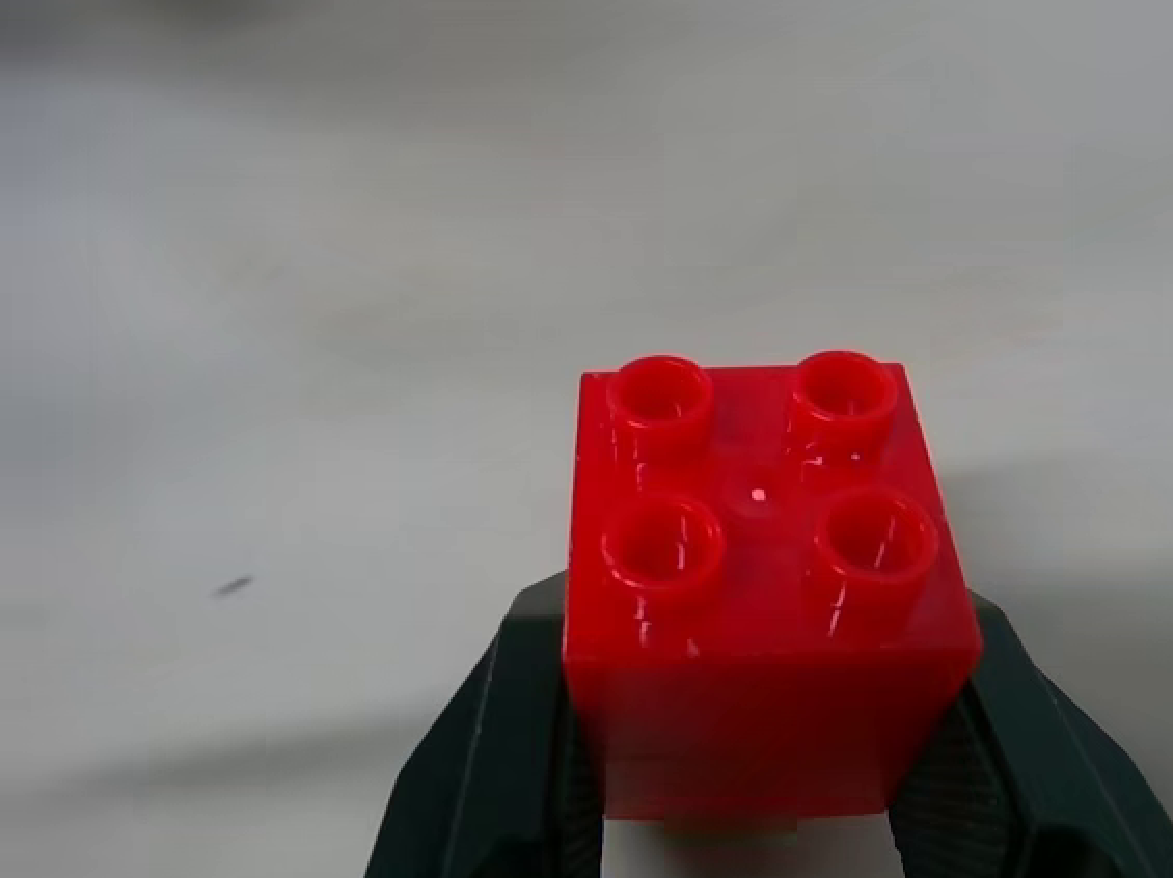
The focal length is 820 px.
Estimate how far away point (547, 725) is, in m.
0.063
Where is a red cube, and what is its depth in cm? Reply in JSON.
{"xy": [773, 627], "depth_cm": 6.2}
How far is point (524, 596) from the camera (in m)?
0.080
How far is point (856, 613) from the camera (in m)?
0.062
